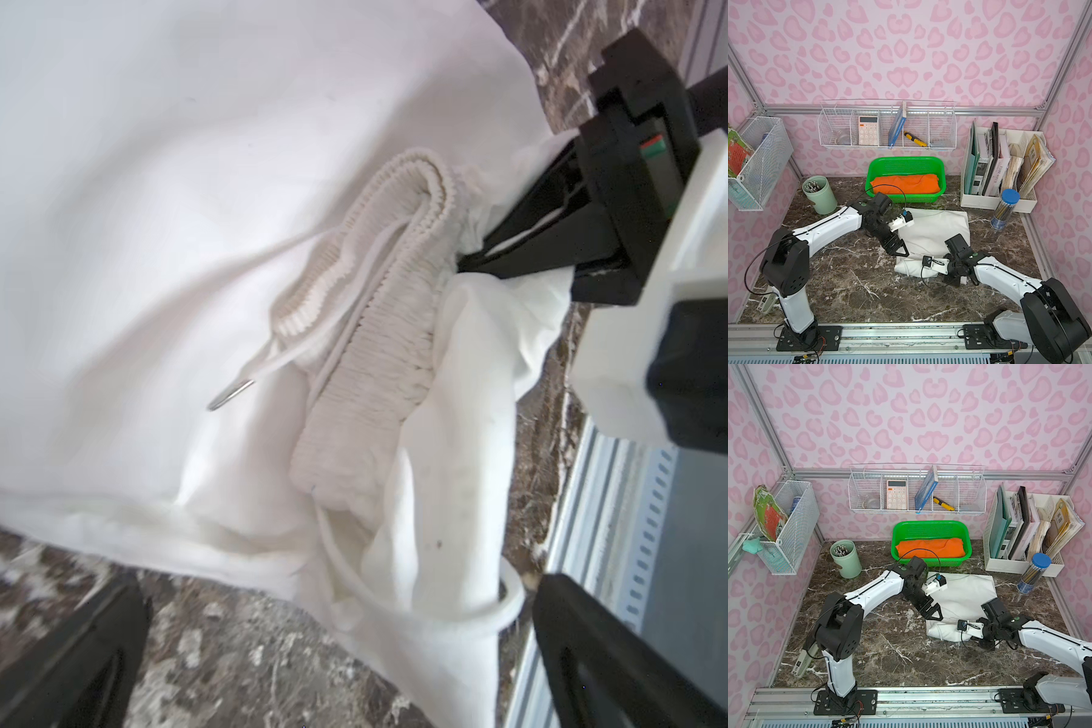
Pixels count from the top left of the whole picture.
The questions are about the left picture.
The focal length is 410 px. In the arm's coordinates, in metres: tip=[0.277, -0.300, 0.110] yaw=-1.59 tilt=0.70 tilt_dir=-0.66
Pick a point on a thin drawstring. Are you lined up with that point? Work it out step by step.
Thin drawstring: pixel (271, 364)
Spot straight below the gripper: (249, 501)
Error right in the image ≈ 0.007 m
Error up in the image ≈ 0.055 m
Image right, in the arm's axes = (cos(yaw), sin(yaw)) = (cos(-1.59), sin(-1.59)) = (-0.019, -1.000)
Image up, in the arm's axes = (-sin(yaw), cos(yaw)) = (1.000, -0.019)
Move = error right × image right + error up × image up = 0.007 × (-0.019, -1.000) + 0.055 × (1.000, -0.019) = (0.055, -0.008) m
Target = tip + move = (0.277, -0.300) + (0.055, -0.008) = (0.332, -0.308) m
Distance to move = √(0.055² + (-0.008)²) = 0.056 m
Lined up (within 0.02 m)? 0.056 ≥ 0.02, so no
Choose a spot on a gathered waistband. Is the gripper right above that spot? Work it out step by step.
Gathered waistband: pixel (377, 353)
Spot straight below the gripper: (249, 501)
Error right in the image ≈ 0.051 m
Error up in the image ≈ 0.060 m
Image right, in the arm's axes = (cos(yaw), sin(yaw)) = (cos(-1.59), sin(-1.59)) = (-0.019, -1.000)
Image up, in the arm's axes = (-sin(yaw), cos(yaw)) = (1.000, -0.019)
Move = error right × image right + error up × image up = 0.051 × (-0.019, -1.000) + 0.060 × (1.000, -0.019) = (0.059, -0.052) m
Target = tip + move = (0.277, -0.300) + (0.059, -0.052) = (0.336, -0.352) m
Distance to move = √(0.059² + (-0.052)²) = 0.079 m
Lined up (within 0.02 m)? 0.079 ≥ 0.02, so no
